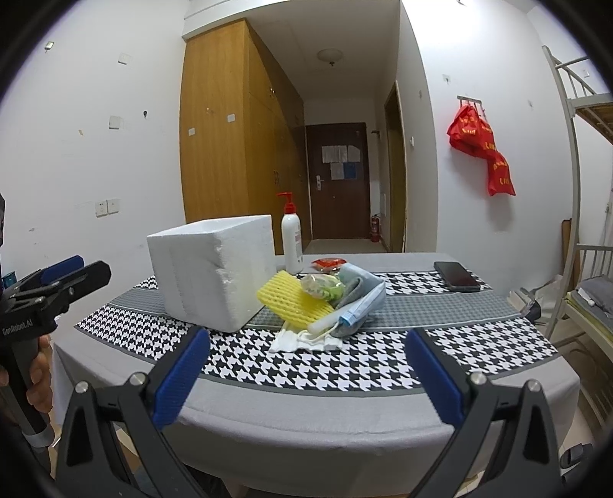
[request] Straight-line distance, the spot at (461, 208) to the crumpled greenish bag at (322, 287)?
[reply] Estimated: 137.7 cm.
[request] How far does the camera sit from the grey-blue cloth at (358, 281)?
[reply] I'd estimate 35.7 cm.
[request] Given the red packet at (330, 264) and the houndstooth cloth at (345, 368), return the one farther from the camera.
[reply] My answer is the red packet.
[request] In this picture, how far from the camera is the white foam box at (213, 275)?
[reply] 31.6 cm from the camera.
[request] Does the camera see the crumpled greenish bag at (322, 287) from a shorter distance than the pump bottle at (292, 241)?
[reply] Yes
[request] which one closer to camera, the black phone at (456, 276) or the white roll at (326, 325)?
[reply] The white roll is nearer the lens.
